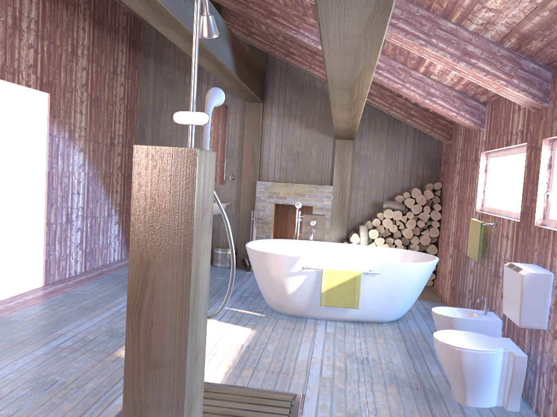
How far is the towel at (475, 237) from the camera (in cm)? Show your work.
Edges: (477, 219), (473, 260)
True size ≈ 37.1 cm
Apparent size = √((477 − 473)² + (260 − 219)²) = 41 px
Focal length ≈ 480 px
Distance = focal length × true size / apparent size = 480 × 37.1 / 41 = 434.3 cm
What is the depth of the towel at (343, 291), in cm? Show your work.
Edges: (321, 287), (360, 290)
True size ≈ 36.8 cm
Apparent size = √((360 − 321)² + (290 − 287)²) = 39 px
Distance = focal length × true size / apparent size = 480 × 36.8 / 39 = 452.9 cm
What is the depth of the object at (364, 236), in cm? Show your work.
Edges: (363, 225), (364, 245)
True size ≈ 27.8 cm
Apparent size = √((364 − 363)² + (245 − 225)²) = 20 px
Distance = focal length × true size / apparent size = 480 × 27.8 / 20 = 667.2 cm
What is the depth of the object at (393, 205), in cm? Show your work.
Edges: (382, 206), (406, 208)
True size ≈ 33.9 cm
Apparent size = √((406 − 382)² + (208 − 206)²) = 24 px
Distance = focal length × true size / apparent size = 480 × 33.9 / 24 = 678.0 cm
